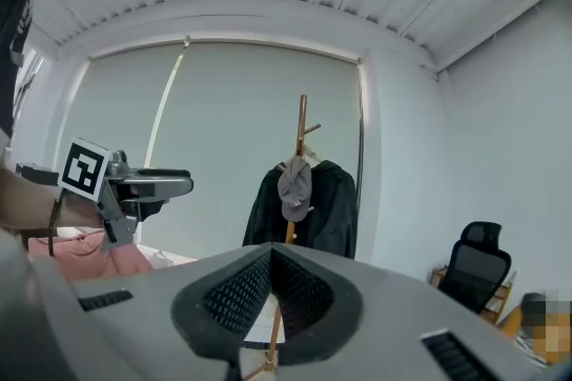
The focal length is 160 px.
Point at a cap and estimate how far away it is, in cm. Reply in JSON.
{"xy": [293, 189], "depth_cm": 61.9}
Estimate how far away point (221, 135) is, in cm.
118.8
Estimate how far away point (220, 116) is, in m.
1.205
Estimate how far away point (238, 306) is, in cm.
7.2
